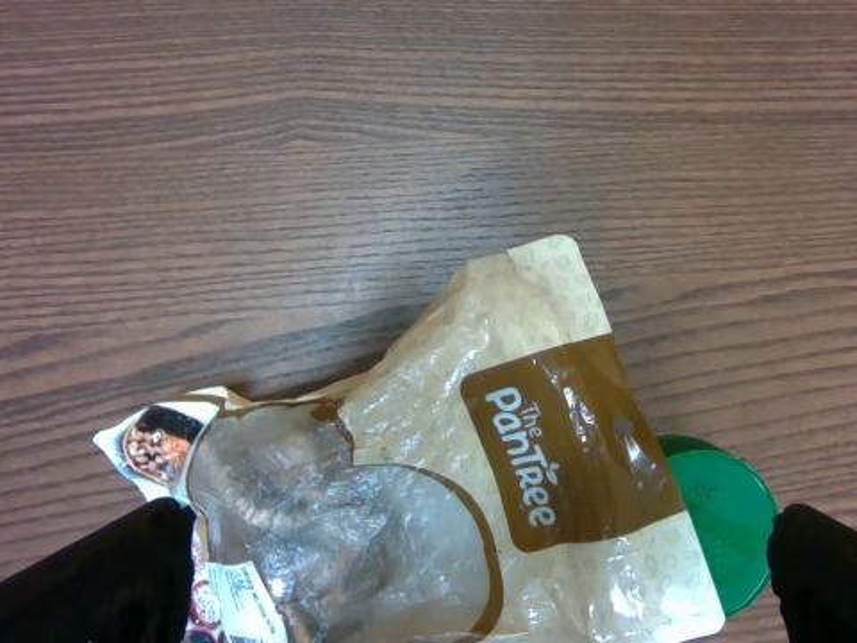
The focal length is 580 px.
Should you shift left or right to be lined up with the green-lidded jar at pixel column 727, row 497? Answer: right
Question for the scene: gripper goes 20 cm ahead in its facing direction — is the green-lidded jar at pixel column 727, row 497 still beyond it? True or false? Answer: false
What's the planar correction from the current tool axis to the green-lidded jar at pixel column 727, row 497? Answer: right 8.4 cm and down 7.5 cm
